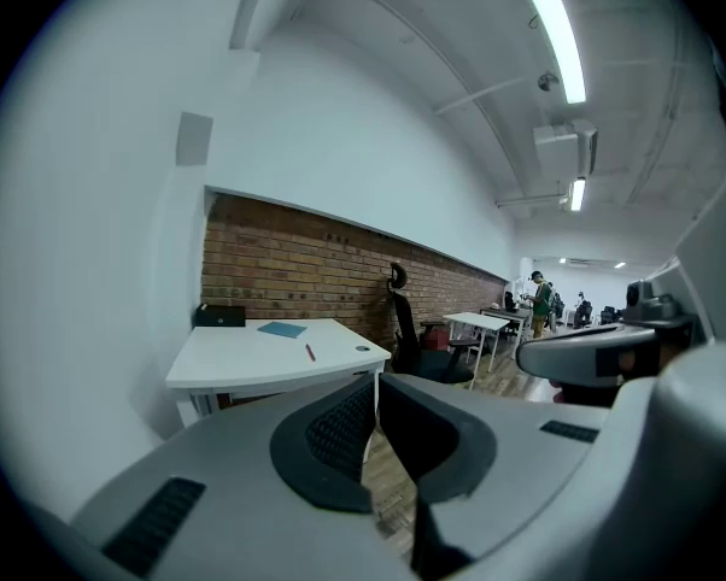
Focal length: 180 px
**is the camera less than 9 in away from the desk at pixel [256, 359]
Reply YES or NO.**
NO.

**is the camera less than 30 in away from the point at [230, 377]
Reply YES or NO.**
YES.

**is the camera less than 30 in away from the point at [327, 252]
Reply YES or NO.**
NO.

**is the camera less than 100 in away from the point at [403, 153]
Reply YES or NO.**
YES.

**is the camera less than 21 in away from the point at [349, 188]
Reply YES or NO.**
NO.

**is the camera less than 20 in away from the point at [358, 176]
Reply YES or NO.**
NO.

